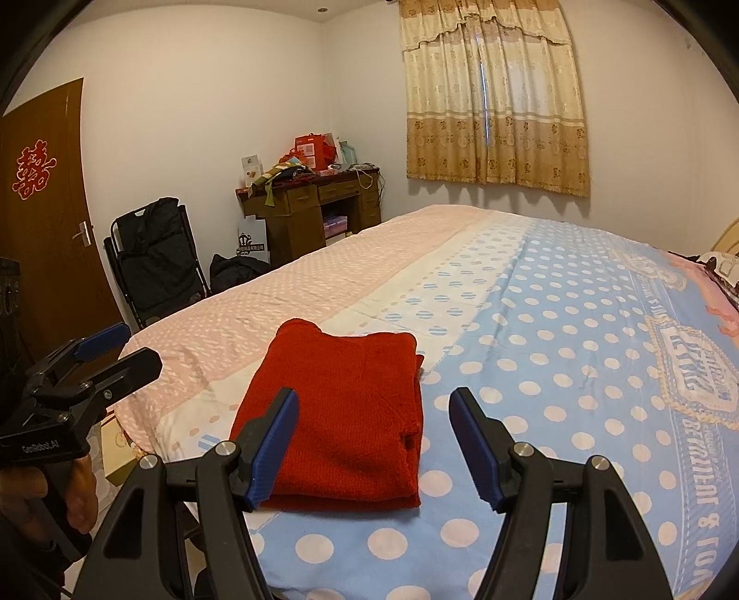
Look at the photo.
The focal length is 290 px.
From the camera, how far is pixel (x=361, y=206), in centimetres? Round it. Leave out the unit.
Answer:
234
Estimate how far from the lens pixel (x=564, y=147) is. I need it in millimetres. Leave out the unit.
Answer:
1410
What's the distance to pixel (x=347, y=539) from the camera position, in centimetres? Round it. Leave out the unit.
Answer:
18
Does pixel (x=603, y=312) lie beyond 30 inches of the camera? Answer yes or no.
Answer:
No.
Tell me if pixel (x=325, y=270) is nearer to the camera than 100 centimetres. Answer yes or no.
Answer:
Yes.
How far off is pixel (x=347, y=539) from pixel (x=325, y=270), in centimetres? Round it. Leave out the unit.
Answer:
61
